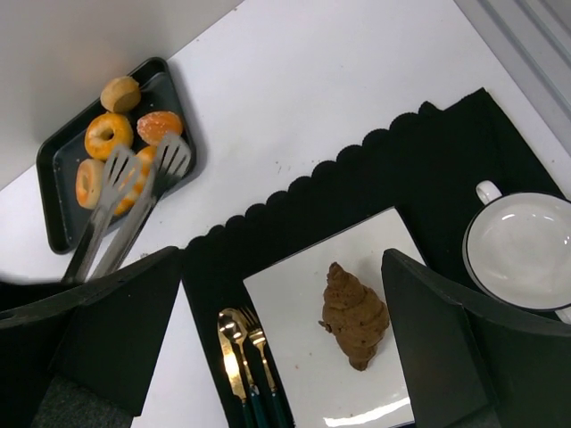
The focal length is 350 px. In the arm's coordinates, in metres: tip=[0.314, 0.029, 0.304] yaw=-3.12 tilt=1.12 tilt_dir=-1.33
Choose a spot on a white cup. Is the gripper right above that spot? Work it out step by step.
White cup: at (522, 250)
Where the gripper would land: (393, 274)
Gap right in the picture: about 0.128 m
Gap up in the picture: about 0.021 m
Picture right, in the arm's axes = (cos(yaw), sin(yaw)) = (cos(-3.12), sin(-3.12)) = (-1.000, -0.022)
Picture up, in the arm's axes = (-sin(yaw), cos(yaw)) = (0.022, -1.000)
Move = gap right * picture right + gap up * picture up = 0.128 * (-1.000, -0.022) + 0.021 * (0.022, -1.000) = (-0.128, -0.024) m
Goal = tip + move = (0.314, 0.029) + (-0.128, -0.024) = (0.186, 0.005) m
Length of the move = sqrt((-0.128)^2 + (-0.024)^2) = 0.130 m
Lined up (within 0.02 m)? 0.130 >= 0.02, so no
